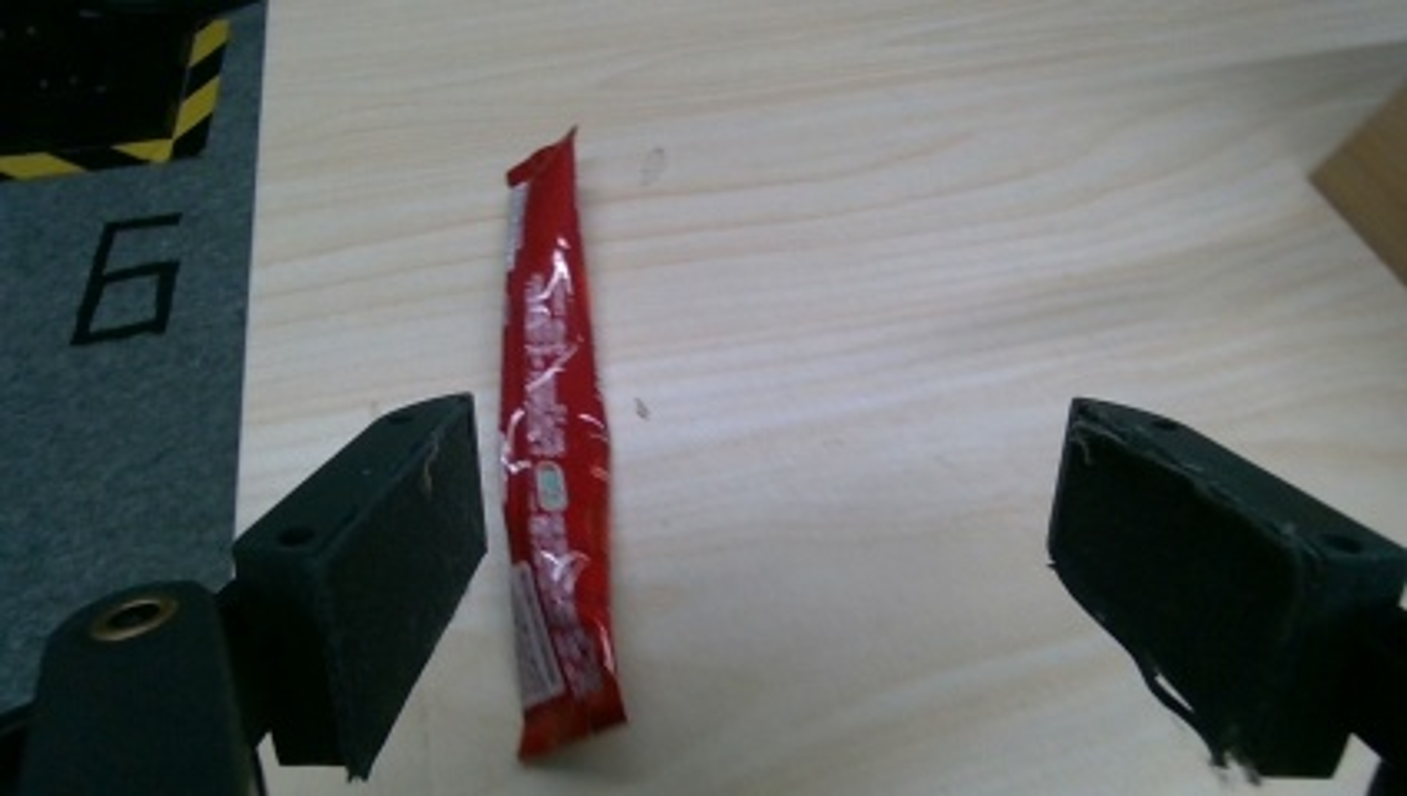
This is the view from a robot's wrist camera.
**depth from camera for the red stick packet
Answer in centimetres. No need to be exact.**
approximately 16 cm

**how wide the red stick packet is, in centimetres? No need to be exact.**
approximately 2 cm

